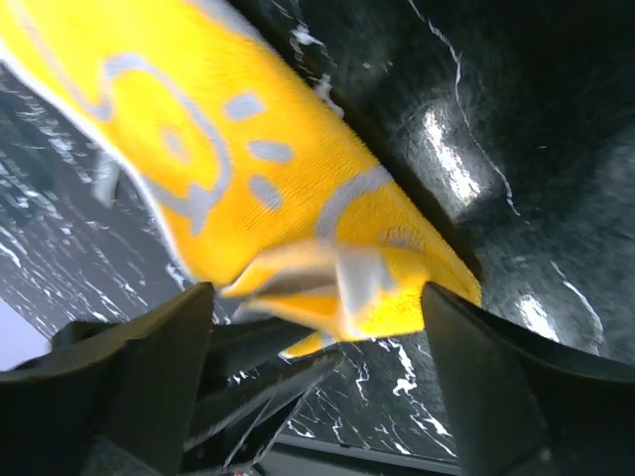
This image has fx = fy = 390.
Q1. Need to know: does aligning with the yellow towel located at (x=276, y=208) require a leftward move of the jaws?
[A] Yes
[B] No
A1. [A]

